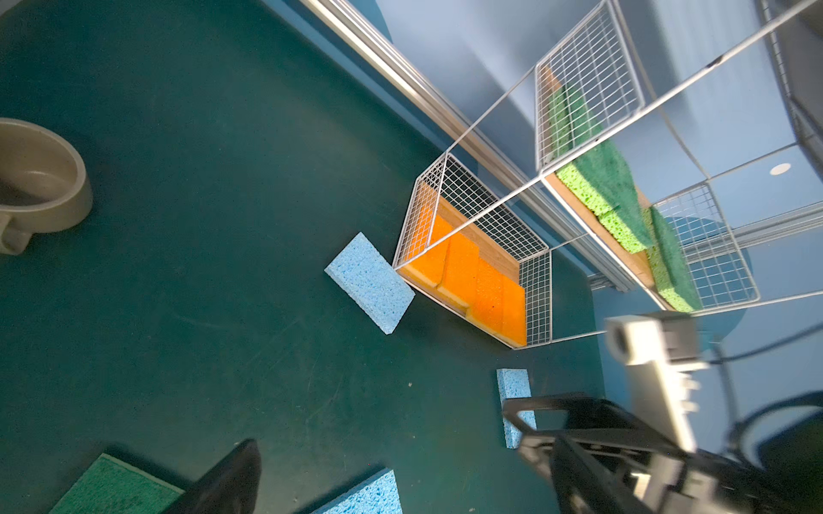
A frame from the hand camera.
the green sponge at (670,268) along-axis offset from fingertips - 9.0 in
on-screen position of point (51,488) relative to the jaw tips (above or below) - Below
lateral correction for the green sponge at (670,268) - Right
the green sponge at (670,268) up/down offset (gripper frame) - Down 2.1 in
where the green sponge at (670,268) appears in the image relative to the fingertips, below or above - Above
